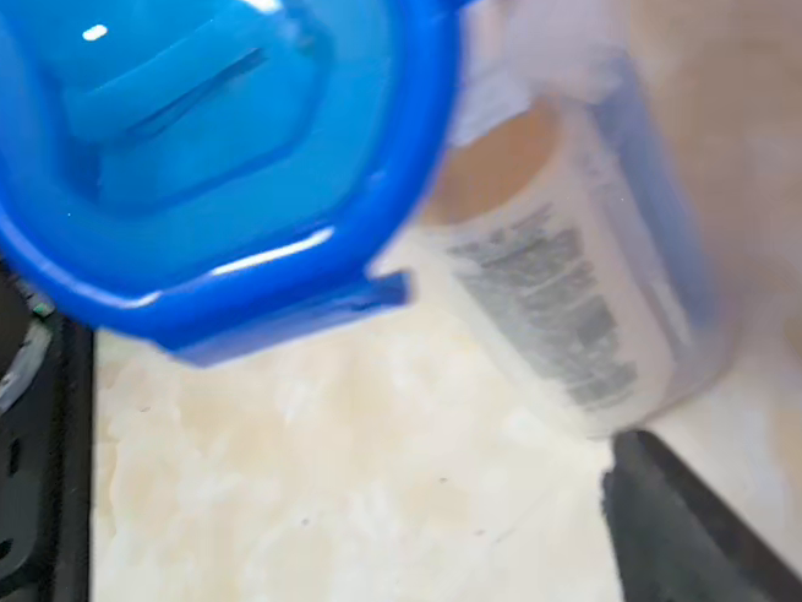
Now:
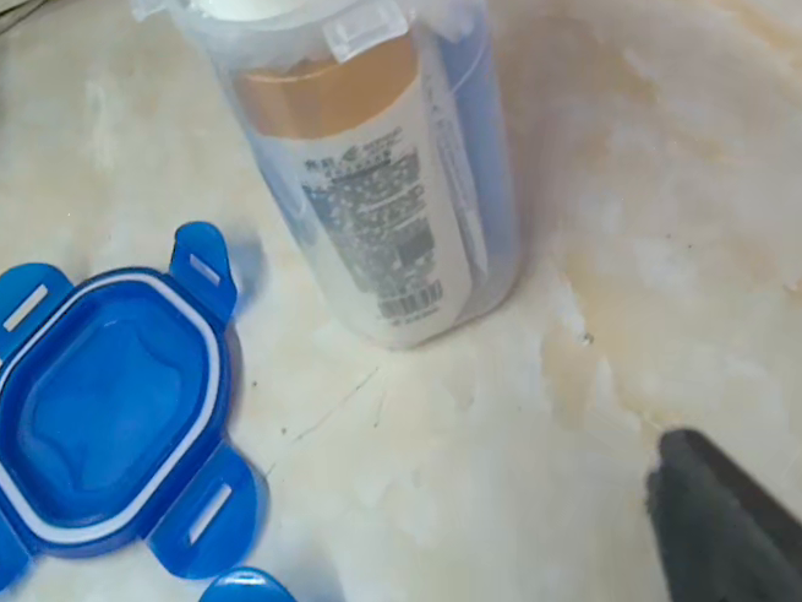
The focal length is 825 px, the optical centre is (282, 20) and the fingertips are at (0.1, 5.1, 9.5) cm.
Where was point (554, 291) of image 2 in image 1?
[776, 364]
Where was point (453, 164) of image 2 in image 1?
[627, 231]
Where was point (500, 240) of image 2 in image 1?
[702, 308]
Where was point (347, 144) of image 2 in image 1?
[491, 226]
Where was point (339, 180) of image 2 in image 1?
[490, 264]
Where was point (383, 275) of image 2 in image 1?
[564, 359]
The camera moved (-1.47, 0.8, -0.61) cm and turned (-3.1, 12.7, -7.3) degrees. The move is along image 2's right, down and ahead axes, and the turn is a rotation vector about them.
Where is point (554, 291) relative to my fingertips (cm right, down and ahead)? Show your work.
Same point in image 1: (776, 364)
Lens distortion: small, but non-square pixels can throw off triangulation
Depth by eye ≈ 25.6 cm
Right of the camera ≈ 8.5 cm
Down from the camera ≈ 7.8 cm
From the fingertips = (right, down, depth) - fingertips = (8.5, 7.8, 25.6) - (0.1, 5.1, 9.5) = (8.4, 2.7, 16.1) cm
Would closing now pinch that exact spot? no
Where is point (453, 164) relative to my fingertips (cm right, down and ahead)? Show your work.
Same point in image 1: (627, 231)
Lens distortion: small
Without the rotation = (627, 231) rotated by (3.1, -12.7, 7.3) degrees = (401, 201)
Shift in x = 401 - 453 = -52 px
Pixels from centre = 401 - 282 = 119 px
Depth = (focal length × move right - pixels from centre × move ahead) / shift = (825 × (-1.47) - 119 × (-0.61)) / (-52) = (-1212.75 - (-72.59)) / (-52) = -1140.16 / (-52) = 21.9 cm
Right of the camera ≈ 4.6 cm
Down from the camera ≈ 3.6 cm
From the fingertips = (right, down, depth) - fingertips = (4.6, 3.6, 21.9) - (0.1, 5.1, 9.5) = (4.5, -1.5, 12.4) cm
Would closing now pinch that exact spot? no
